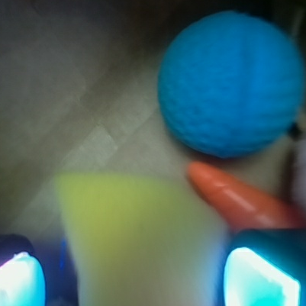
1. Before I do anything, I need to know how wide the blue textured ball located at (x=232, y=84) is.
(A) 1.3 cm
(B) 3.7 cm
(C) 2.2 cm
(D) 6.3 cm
(B) 3.7 cm
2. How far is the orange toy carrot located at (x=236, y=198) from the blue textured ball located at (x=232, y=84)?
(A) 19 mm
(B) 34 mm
(B) 34 mm
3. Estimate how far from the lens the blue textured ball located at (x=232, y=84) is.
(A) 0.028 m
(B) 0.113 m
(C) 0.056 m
(C) 0.056 m
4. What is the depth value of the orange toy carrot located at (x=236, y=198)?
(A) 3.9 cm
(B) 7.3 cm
(B) 7.3 cm
